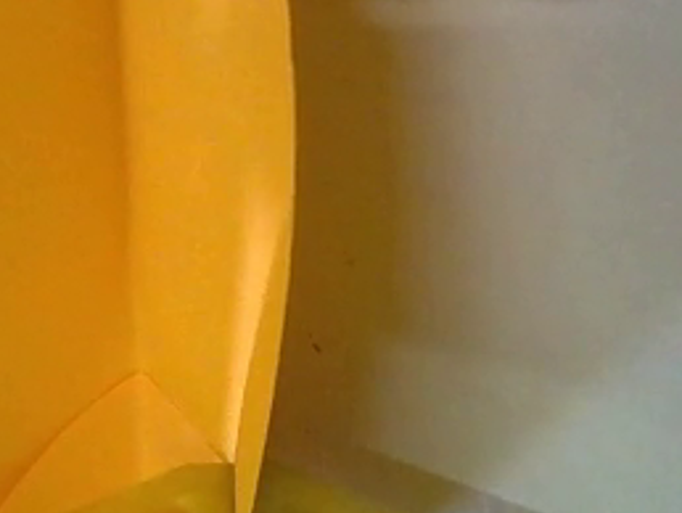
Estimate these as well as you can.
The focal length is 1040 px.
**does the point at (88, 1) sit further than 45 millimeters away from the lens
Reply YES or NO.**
YES

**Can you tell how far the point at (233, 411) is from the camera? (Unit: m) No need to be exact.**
approximately 0.09 meters

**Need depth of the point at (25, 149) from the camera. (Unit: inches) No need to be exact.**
approximately 3 inches

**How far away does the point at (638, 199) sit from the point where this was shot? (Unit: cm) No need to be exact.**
approximately 7 centimeters

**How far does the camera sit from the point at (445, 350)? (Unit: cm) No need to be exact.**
approximately 9 centimeters

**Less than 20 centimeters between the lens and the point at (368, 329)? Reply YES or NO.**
YES

